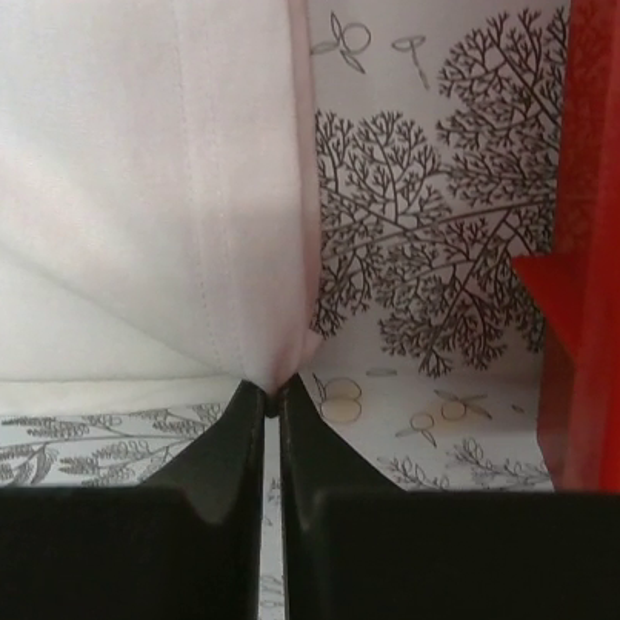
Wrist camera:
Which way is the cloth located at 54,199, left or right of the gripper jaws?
Left.
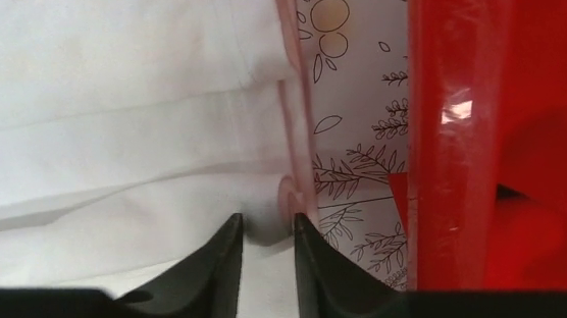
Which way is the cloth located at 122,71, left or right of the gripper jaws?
Left.
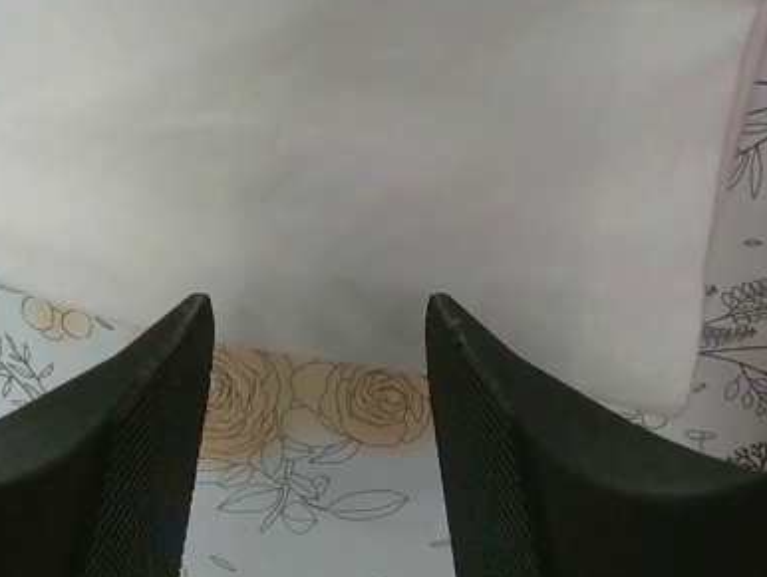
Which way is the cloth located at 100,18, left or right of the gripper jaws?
Left.
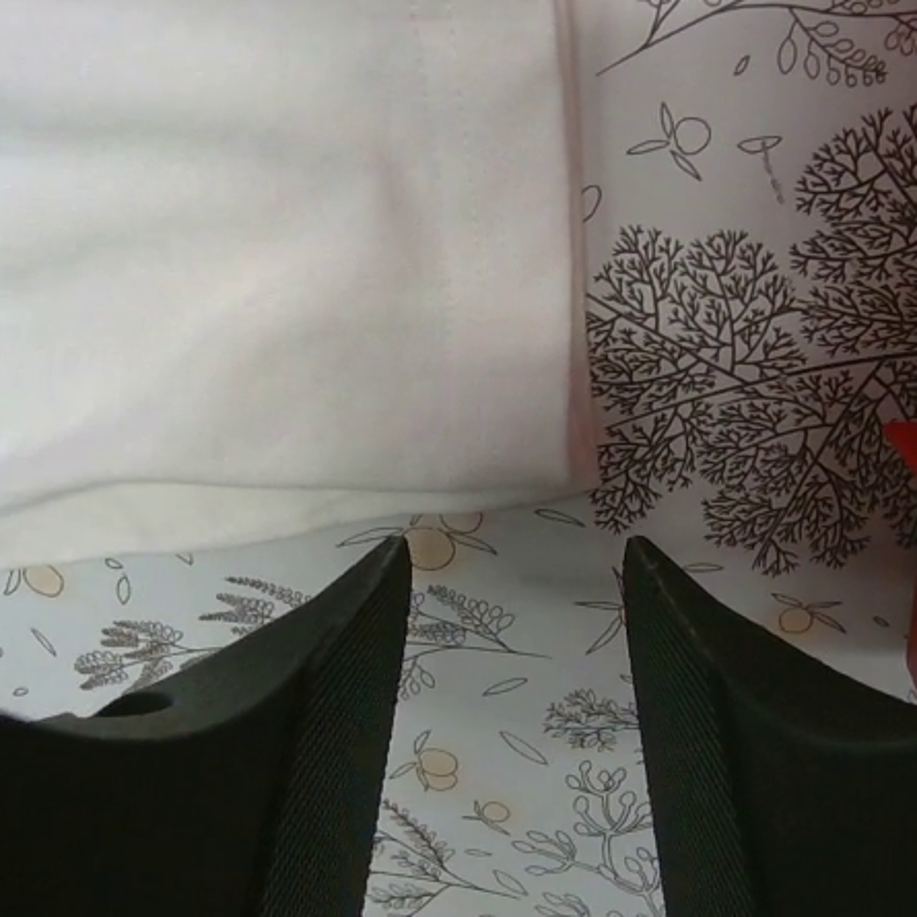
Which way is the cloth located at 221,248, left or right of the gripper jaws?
Left.
